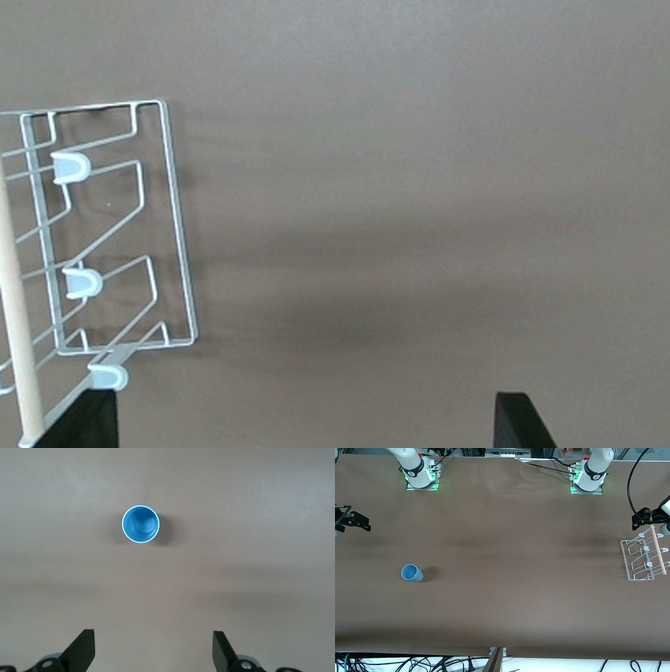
lateral move to align with the rack at (14, 287) (mm; use signs: + is right): -212
remaining gripper advance to the rack at (14, 287) (mm): 253
